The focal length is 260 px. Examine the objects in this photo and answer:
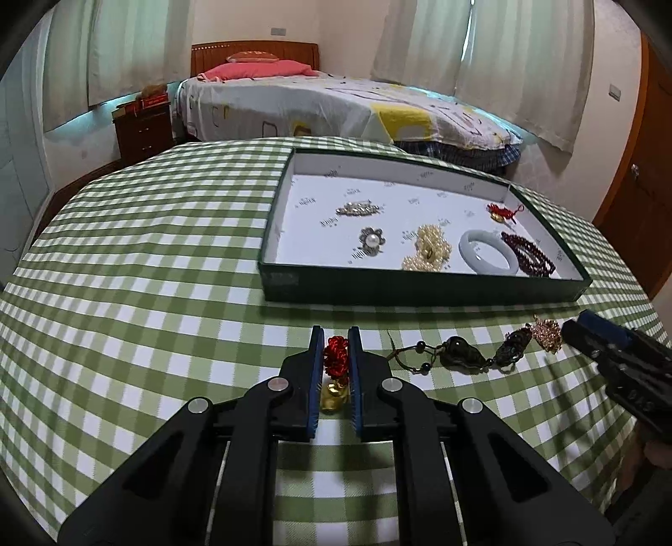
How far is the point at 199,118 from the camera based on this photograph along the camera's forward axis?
1.192 meters

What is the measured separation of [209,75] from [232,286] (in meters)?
2.106

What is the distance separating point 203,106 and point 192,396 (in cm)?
156.3

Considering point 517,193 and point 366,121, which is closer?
point 517,193

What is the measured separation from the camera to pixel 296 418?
6.8 cm

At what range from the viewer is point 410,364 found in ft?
0.476

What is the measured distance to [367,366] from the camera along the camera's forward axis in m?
0.090

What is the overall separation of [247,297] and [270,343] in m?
0.040

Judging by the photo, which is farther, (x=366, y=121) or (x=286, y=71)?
(x=286, y=71)

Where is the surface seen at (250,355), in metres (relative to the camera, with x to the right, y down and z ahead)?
(-0.049, 0.049, 0.139)

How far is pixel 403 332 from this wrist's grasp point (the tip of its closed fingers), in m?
0.054

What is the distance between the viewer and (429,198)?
30.2 cm

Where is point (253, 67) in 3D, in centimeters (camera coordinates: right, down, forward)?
(-63.4, -155.0, 144.2)

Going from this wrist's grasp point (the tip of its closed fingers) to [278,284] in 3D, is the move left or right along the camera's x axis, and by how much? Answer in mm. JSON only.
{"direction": "left", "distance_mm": 35}

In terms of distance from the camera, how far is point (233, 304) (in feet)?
0.533

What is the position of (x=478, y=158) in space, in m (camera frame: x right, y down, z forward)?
(0.610, -0.486, 0.918)

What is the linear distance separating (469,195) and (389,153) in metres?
0.150

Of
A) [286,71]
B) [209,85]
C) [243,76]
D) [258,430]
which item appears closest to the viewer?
[258,430]

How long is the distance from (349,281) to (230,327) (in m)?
0.079

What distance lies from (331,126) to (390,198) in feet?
1.241

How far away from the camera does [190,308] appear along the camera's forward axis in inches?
6.09

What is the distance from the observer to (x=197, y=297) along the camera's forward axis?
0.532 feet

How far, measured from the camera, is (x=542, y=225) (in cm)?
26.1

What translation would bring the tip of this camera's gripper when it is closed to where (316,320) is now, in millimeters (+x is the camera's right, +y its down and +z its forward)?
(-13, -4, 31)

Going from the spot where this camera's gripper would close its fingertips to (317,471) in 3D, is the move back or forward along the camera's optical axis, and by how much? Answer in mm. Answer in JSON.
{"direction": "back", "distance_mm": 34}

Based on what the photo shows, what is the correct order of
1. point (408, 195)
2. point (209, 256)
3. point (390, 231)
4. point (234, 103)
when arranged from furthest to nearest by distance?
1. point (234, 103)
2. point (408, 195)
3. point (390, 231)
4. point (209, 256)

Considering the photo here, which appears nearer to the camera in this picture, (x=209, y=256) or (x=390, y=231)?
(x=209, y=256)
